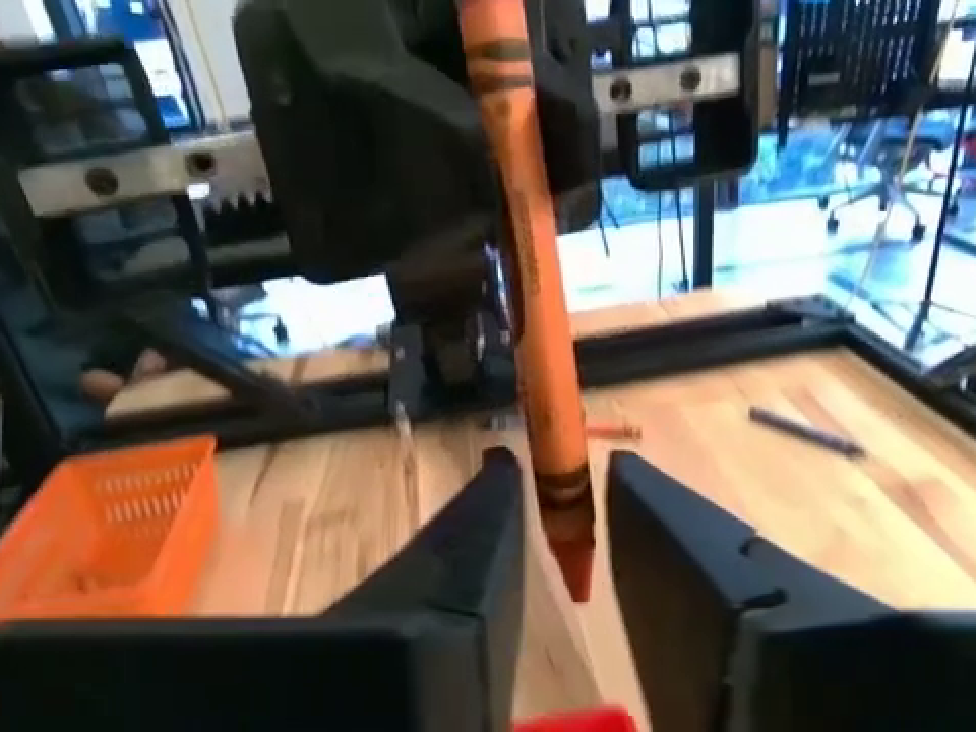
### Across and up/down, how far is the orange crayon @ column 501, row 114 from where the TCP is pointing?
A) left 0.5 inches and up 2.2 inches B) left 0.5 inches and down 2.2 inches
A

